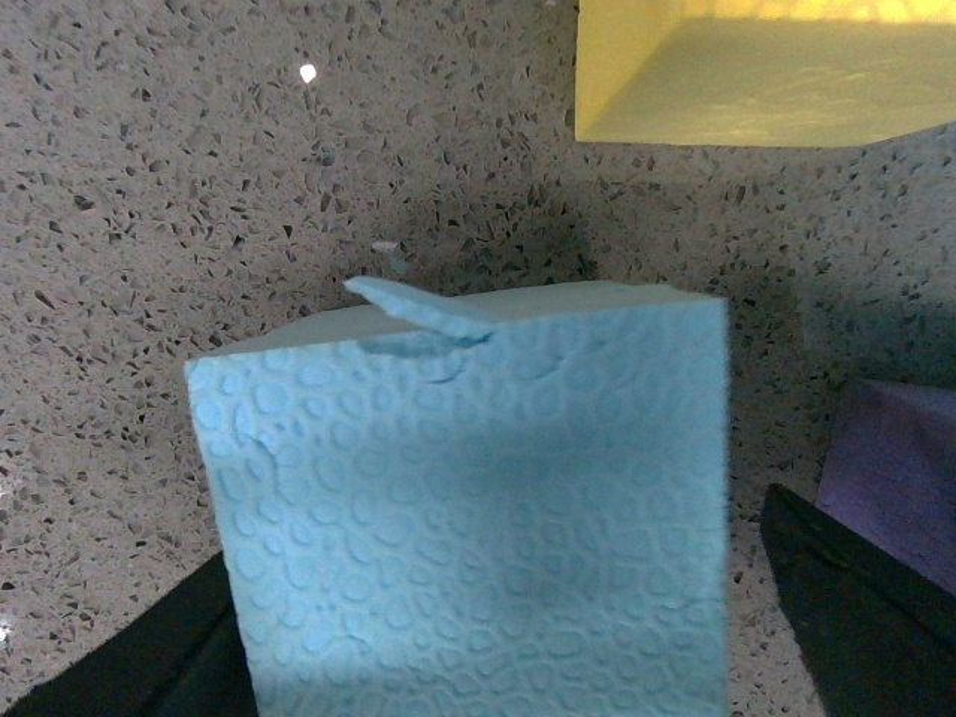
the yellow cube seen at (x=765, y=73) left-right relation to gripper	Right
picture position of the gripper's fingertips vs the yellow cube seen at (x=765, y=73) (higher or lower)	Lower
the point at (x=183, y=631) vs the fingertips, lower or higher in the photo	Lower
